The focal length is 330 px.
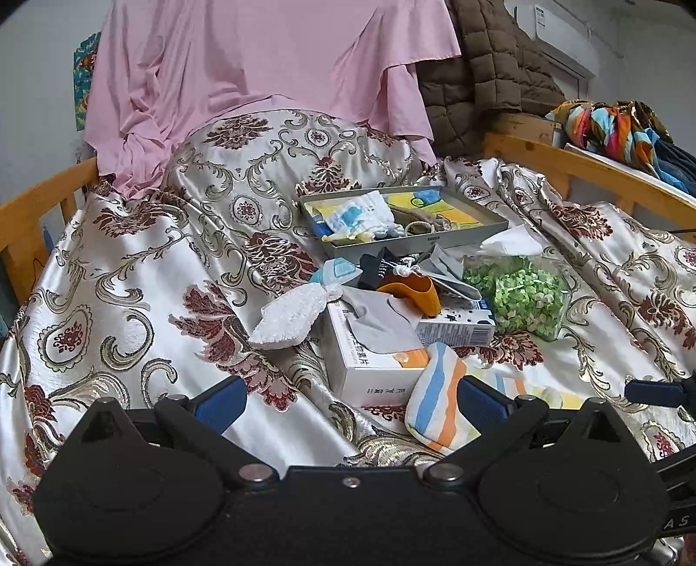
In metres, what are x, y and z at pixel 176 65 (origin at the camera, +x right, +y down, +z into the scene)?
(-0.559, -0.745, 0.719)

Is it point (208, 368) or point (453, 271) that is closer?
point (208, 368)

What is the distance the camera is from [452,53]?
0.719 m

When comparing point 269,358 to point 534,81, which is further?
point 534,81

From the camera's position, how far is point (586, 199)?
23.57 inches

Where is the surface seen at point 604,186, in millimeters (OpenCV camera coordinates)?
(567, -253, 533)

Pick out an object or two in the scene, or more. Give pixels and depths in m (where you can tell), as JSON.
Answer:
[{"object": "white box", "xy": [370, 365], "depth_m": 0.238}, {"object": "grey tray", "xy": [435, 240]}]

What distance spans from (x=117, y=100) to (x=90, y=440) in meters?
1.149

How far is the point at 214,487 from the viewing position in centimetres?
4.8

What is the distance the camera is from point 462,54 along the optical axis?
0.723 meters

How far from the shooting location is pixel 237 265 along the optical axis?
384 mm

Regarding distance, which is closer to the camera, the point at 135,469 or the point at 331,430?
the point at 135,469

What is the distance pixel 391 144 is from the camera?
2.515 feet

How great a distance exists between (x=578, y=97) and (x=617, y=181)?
6.001 feet

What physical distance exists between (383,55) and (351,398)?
97.8 centimetres

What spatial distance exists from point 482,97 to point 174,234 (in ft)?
2.735

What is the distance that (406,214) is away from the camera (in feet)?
1.811

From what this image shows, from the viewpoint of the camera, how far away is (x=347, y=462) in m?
0.186
